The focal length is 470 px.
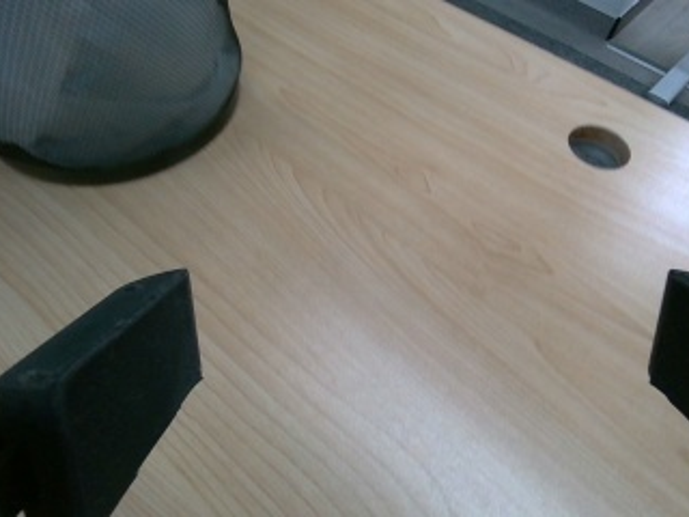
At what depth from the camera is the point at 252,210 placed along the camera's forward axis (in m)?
0.318

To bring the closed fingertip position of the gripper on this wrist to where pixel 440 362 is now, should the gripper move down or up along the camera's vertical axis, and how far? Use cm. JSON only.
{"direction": "down", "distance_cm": 5.2}

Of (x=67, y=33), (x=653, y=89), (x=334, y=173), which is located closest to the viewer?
(x=67, y=33)

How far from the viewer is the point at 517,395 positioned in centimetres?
25.0

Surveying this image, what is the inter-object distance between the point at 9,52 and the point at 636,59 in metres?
1.733

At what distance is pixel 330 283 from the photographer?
0.942 feet

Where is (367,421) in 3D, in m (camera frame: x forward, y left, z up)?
(0.243, -0.012, -0.084)

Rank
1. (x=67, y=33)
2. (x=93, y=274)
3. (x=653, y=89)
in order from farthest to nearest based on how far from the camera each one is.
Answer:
1. (x=653, y=89)
2. (x=93, y=274)
3. (x=67, y=33)

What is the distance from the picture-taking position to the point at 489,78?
0.398m

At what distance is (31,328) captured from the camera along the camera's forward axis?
10.67 inches

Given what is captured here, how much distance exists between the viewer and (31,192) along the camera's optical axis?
32.5 centimetres

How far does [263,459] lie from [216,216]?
0.157m

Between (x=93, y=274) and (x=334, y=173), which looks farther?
(x=334, y=173)

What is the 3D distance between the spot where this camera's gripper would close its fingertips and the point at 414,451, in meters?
0.154

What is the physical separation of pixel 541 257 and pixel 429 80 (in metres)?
0.189

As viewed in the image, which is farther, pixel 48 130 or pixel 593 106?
pixel 593 106

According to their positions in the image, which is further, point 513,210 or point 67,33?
point 513,210

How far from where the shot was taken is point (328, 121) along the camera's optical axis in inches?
14.38

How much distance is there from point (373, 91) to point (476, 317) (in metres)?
0.213

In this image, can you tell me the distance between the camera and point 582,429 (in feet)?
0.782

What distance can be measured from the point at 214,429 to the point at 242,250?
0.108 m

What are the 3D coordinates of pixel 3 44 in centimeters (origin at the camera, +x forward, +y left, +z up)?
(24.9, 17.2, 10.8)

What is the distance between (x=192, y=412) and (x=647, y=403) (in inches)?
9.59

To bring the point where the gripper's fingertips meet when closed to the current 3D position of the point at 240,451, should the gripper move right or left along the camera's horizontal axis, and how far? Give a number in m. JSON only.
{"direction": "left", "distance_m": 0.068}

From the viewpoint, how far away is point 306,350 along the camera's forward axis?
263 mm

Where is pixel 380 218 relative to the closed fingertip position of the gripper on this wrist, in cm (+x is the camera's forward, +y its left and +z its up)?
(20.2, -0.7, 3.3)

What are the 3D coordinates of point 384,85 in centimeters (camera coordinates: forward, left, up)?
(39.1, -3.4, 14.5)
